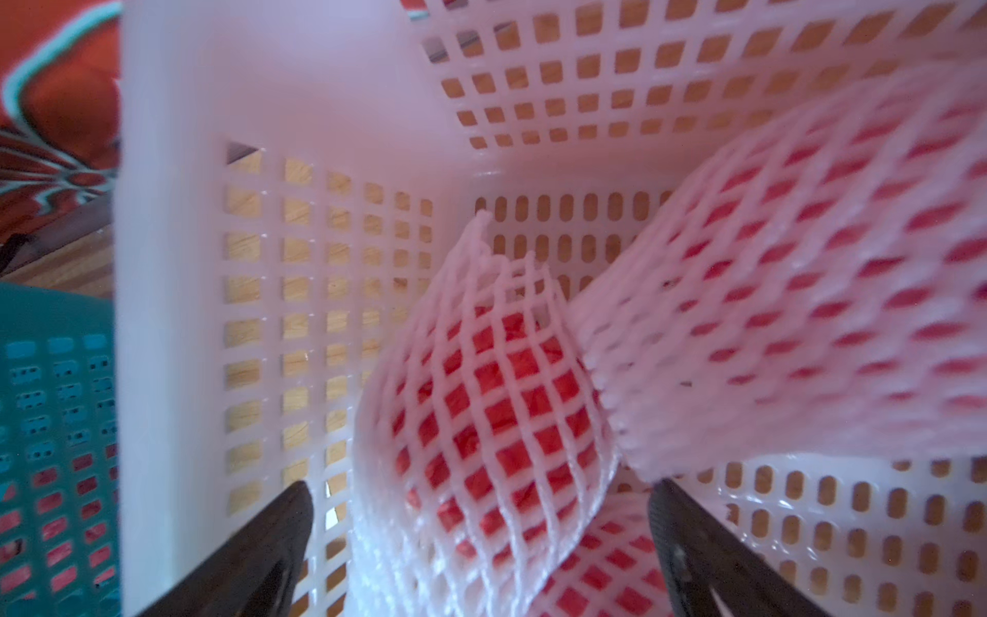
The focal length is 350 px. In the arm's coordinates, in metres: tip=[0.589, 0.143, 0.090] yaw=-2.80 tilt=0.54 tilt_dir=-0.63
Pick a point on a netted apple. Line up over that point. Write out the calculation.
Netted apple: pixel (497, 427)
Where the gripper would land: (485, 498)
Error right in the picture ≈ 0.006 m
Error up in the picture ≈ 0.022 m
Picture right, in the arm's axes = (cos(yaw), sin(yaw)) = (cos(-2.80), sin(-2.80)) = (-0.942, -0.335)
Picture up, in the arm's axes = (-sin(yaw), cos(yaw)) = (0.335, -0.942)
Move = error right × picture right + error up × picture up = 0.006 × (-0.942, -0.335) + 0.022 × (0.335, -0.942) = (0.002, -0.023) m
Goal = tip + move = (0.589, 0.143) + (0.002, -0.023) = (0.591, 0.120) m
Length of the move = √(0.002² + (-0.023)²) = 0.023 m
Lined up before moving (within 0.02 m)? 0.023 ≥ 0.02, so no
